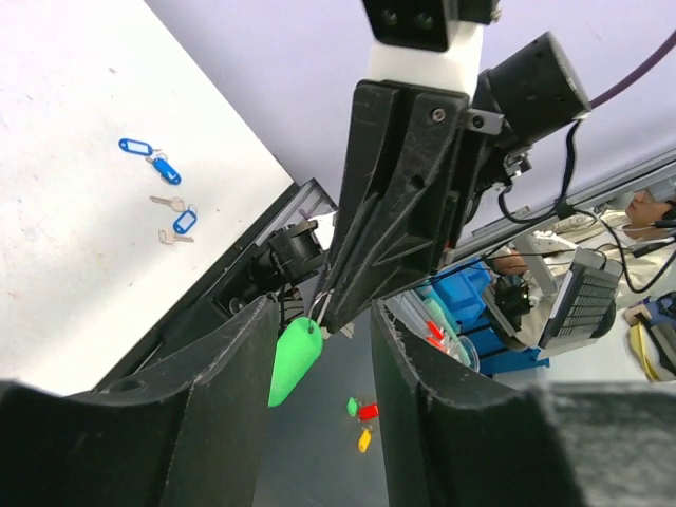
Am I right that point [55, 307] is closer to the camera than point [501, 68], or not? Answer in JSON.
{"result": false}
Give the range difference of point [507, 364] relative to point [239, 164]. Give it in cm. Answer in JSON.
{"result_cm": 181.8}
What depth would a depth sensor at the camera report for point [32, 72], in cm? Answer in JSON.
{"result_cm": 53.4}
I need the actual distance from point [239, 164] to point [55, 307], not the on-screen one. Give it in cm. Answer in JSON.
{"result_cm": 39.8}
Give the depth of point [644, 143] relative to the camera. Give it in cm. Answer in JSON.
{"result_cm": 64.8}
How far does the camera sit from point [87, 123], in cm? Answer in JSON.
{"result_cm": 56.3}
